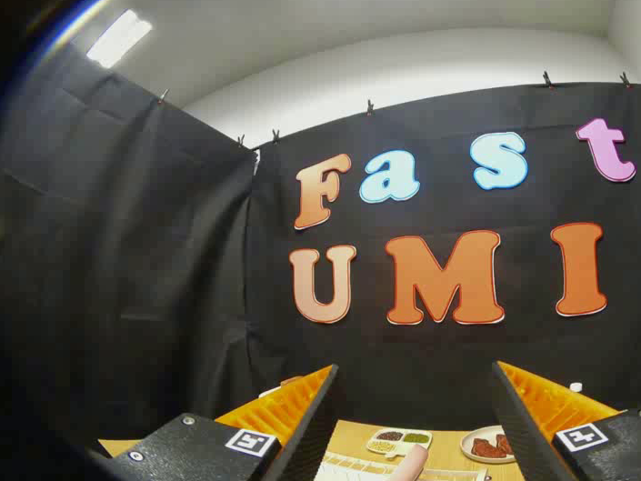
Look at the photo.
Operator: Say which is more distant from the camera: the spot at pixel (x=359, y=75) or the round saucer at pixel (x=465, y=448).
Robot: the spot at pixel (x=359, y=75)
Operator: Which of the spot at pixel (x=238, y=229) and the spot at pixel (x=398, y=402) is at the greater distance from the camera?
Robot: the spot at pixel (x=238, y=229)
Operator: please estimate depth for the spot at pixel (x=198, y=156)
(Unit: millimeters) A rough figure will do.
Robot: 1224 mm
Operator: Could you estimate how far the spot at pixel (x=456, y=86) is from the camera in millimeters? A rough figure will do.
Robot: 1115 mm
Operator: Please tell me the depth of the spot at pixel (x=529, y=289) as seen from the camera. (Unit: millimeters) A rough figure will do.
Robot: 637 mm
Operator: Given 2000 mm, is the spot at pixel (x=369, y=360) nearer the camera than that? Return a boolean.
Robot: true
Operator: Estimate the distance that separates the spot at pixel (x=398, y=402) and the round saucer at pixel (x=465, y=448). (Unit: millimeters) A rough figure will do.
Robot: 303 mm
